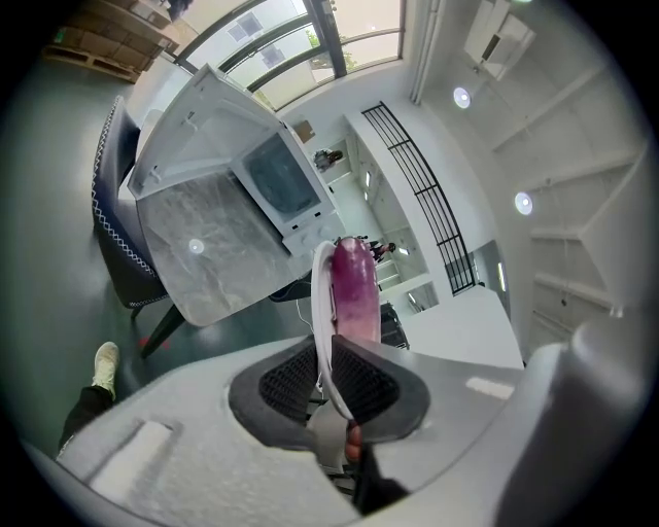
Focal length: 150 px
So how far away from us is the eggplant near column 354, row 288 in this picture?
approx. 0.14 m

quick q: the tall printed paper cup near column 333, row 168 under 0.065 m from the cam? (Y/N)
The camera can't see the tall printed paper cup from here.

